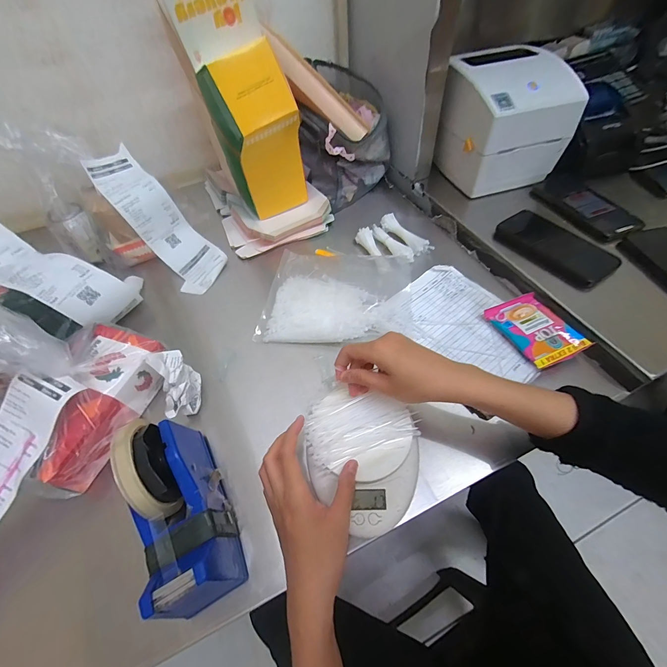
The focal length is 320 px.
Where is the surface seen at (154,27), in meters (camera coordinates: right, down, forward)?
(-0.313, -0.533, 0.556)

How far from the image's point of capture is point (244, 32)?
439 millimetres

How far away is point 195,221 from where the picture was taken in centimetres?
59.7

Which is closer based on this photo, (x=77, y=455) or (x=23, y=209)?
(x=77, y=455)

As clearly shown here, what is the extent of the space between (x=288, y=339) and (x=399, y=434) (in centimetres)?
20.2

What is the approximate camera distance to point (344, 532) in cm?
27.8

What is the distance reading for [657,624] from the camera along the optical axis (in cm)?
79.0

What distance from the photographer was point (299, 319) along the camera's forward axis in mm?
461

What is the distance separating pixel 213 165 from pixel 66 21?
30.6 cm

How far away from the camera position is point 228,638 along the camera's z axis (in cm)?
83.0

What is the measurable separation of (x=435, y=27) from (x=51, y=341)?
0.649 meters

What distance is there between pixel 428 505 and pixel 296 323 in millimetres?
277

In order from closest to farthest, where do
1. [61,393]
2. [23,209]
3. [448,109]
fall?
[61,393], [448,109], [23,209]

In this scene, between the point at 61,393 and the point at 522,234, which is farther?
the point at 522,234

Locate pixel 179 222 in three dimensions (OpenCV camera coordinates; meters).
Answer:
(-0.272, -0.196, 0.563)

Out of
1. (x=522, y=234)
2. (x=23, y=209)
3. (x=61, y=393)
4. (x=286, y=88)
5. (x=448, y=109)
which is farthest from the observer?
(x=23, y=209)

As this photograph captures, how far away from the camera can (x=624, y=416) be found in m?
0.281

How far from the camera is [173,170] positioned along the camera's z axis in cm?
72.8

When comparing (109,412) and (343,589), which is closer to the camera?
(109,412)

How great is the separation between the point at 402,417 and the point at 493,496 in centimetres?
38.9

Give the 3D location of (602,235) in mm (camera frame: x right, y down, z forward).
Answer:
(431, -158, 511)

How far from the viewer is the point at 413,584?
915 millimetres

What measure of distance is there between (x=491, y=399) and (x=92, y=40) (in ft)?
2.664
